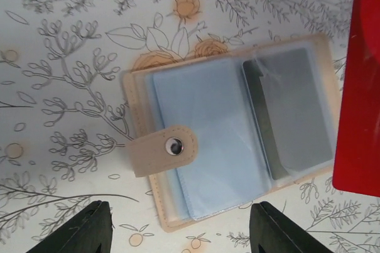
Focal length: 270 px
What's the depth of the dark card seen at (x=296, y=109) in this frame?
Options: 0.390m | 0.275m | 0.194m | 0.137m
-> 0.194m
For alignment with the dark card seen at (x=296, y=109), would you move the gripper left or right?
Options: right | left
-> right
